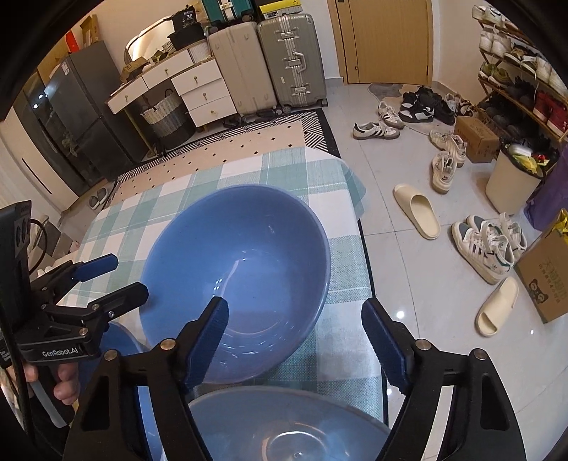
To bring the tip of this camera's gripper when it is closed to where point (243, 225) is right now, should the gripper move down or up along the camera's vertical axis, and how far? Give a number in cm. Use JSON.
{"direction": "up", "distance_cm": 5.8}

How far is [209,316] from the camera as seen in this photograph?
91mm

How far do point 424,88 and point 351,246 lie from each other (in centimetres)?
204.6

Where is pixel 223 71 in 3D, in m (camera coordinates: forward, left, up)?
(1.173, 0.529, 1.301)

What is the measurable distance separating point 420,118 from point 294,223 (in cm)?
159.9

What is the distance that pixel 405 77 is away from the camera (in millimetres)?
1650

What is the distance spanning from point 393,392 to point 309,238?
25.06 inches

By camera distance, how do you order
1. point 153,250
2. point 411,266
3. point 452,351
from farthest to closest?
point 411,266 → point 452,351 → point 153,250

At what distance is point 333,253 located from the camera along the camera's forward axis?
0.877ft

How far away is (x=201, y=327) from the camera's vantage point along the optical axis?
0.08 metres

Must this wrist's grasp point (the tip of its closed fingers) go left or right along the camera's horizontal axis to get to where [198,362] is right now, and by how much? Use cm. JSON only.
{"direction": "left", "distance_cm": 3.9}

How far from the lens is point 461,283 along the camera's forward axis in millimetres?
646

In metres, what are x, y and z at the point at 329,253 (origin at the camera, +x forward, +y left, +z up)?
(0.158, -0.026, -0.006)

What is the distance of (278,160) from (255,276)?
24.5cm

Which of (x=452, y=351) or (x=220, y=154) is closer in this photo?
(x=452, y=351)

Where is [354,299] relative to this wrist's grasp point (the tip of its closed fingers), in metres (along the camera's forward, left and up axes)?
(0.103, -0.067, -0.024)

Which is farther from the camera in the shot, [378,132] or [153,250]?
[378,132]

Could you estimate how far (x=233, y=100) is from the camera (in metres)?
1.41

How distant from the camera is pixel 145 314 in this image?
0.17 metres

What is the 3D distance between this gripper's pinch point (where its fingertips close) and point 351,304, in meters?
0.12

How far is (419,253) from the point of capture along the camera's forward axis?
75.0 centimetres

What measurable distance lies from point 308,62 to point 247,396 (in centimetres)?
177.9

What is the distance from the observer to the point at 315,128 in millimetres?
1325

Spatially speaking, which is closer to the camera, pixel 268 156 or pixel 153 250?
pixel 153 250

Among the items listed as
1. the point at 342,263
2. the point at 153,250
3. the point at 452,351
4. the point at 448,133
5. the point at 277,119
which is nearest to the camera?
the point at 153,250

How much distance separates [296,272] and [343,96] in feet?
6.50

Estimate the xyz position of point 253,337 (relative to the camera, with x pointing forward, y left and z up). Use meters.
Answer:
(0.205, 0.041, -0.094)
